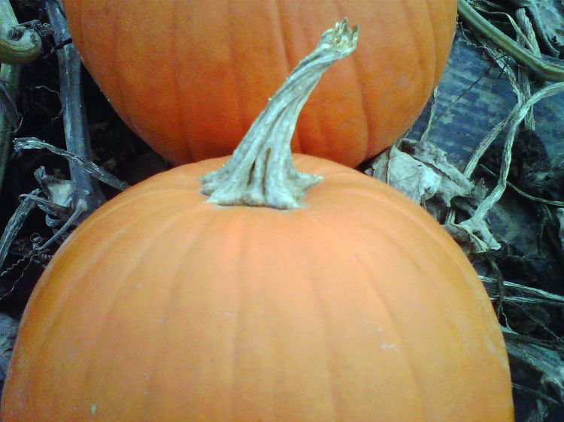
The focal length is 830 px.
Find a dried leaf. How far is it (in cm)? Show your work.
Position in the image: (421, 173)
Endpoints: (377, 158), (473, 190)
Size in pixels = √((473 - 377)² + (190 - 158)²) = 101 px
Real size ≈ 7.9 cm
Depth = focal length × real size / size in pixels = 830 × 7.9 / 101 = 64.9 cm
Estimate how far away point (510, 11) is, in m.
0.82
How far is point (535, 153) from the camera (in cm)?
69.4
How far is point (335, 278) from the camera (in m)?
0.41
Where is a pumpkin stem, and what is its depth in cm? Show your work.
Position in the image: (274, 137)
Endpoints: (238, 204), (346, 19)
Size in pixels = √((346 - 238)² + (204 - 19)²) = 214 px
Real size ≈ 11.7 cm
Depth = focal length × real size / size in pixels = 830 × 11.7 / 214 = 45.4 cm
